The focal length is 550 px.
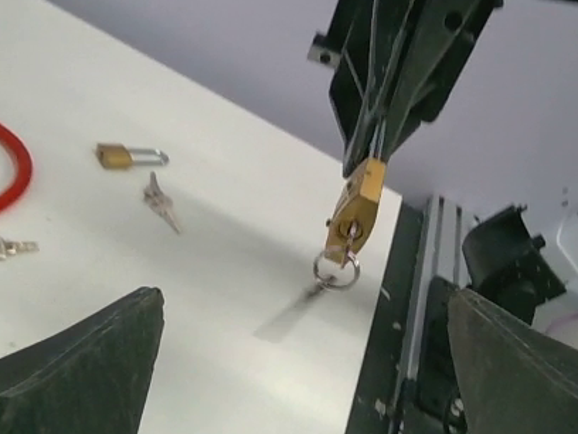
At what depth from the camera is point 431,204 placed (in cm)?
78.8

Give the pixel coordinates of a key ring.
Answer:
(337, 265)

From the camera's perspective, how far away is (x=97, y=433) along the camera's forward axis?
0.108 metres

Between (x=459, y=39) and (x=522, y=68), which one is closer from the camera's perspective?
(x=459, y=39)

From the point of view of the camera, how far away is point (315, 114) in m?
0.804

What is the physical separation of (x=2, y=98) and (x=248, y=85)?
341 millimetres

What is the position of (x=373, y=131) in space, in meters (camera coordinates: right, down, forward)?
(0.036, -0.037, 0.236)

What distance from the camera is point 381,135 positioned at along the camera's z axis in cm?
23.5

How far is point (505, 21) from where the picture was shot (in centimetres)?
67.8

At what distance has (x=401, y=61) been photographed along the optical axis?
24.2 centimetres

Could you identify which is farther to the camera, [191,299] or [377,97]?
[191,299]

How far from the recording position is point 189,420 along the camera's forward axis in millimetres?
377

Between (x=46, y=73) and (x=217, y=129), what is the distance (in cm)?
20.3

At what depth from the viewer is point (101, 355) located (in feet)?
0.361

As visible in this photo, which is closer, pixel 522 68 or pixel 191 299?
pixel 191 299

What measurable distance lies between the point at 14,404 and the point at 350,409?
15.95 inches

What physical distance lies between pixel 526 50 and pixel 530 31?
23mm

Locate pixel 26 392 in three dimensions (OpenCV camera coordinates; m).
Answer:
(-0.039, 0.026, 0.083)
